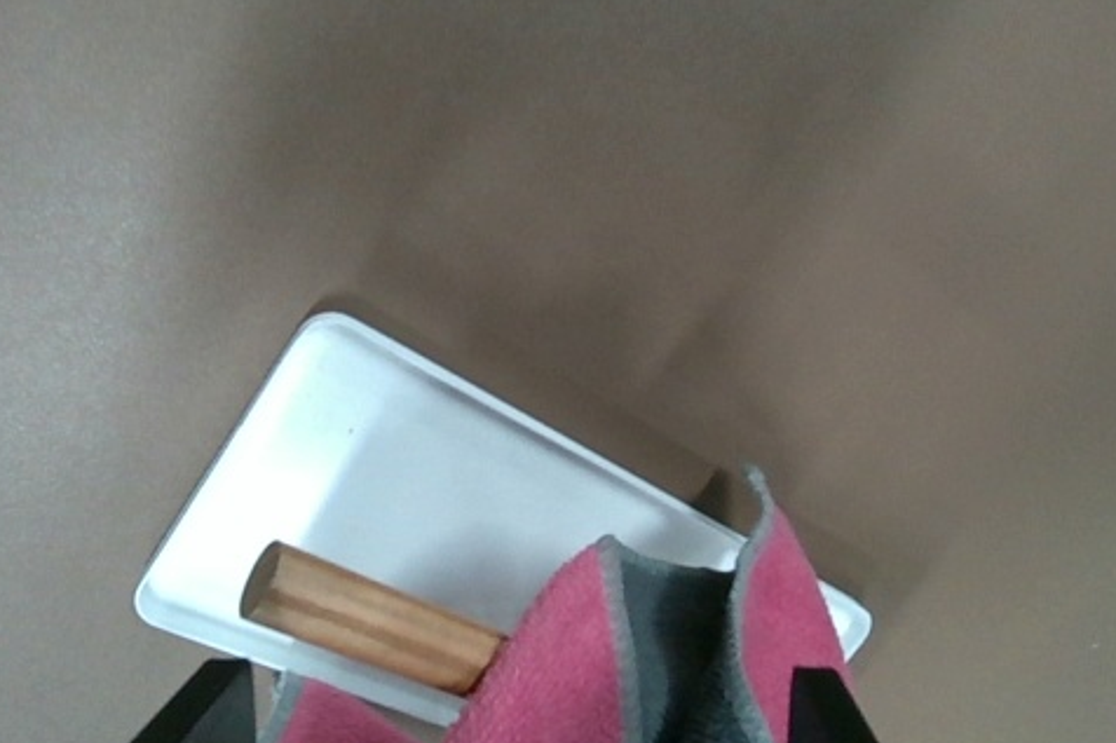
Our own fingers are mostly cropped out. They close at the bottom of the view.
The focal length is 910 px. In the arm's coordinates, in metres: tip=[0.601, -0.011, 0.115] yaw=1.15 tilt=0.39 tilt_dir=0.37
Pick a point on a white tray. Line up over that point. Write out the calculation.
White tray: at (406, 484)
Spot straight below the gripper: (520, 714)
Gap right in the image ≈ -0.009 m
Gap up in the image ≈ -0.007 m, ignoring height (the point only appears above the landing spot because of the viewpoint)
Image right, in the arm's axes = (cos(yaw), sin(yaw)) = (cos(1.15), sin(1.15)) = (0.408, 0.913)
Image up, in the arm's axes = (-sin(yaw), cos(yaw)) = (-0.913, 0.408)
Move = gap right · image right + gap up · image up = -0.009 · (0.408, 0.913) + (-0.007) · (-0.913, 0.408) = (0.003, -0.011) m
Goal = tip + move = (0.601, -0.011) + (0.003, -0.011) = (0.604, -0.022) m
Length of the move = √(0.003² + (-0.011)²) = 0.011 m
Lined up already (within 0.02 m)? 0.011 < 0.02, so yes
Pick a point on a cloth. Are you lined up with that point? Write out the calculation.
Cloth: at (596, 741)
Spot straight below the gripper: (520, 714)
Gap right in the image ≈ 0.013 m
Gap up in the image ≈ -0.007 m
Image right, in the arm's axes = (cos(yaw), sin(yaw)) = (cos(1.15), sin(1.15)) = (0.408, 0.913)
Image up, in the arm's axes = (-sin(yaw), cos(yaw)) = (-0.913, 0.408)
Move = gap right · image right + gap up · image up = 0.013 · (0.408, 0.913) + (-0.007) · (-0.913, 0.408) = (0.012, 0.009) m
Goal = tip + move = (0.601, -0.011) + (0.012, 0.009) = (0.613, -0.002) m
Length of the move = √(0.012² + 0.009²) = 0.015 m
Lined up (within 0.02 m)? 0.015 < 0.02, so yes
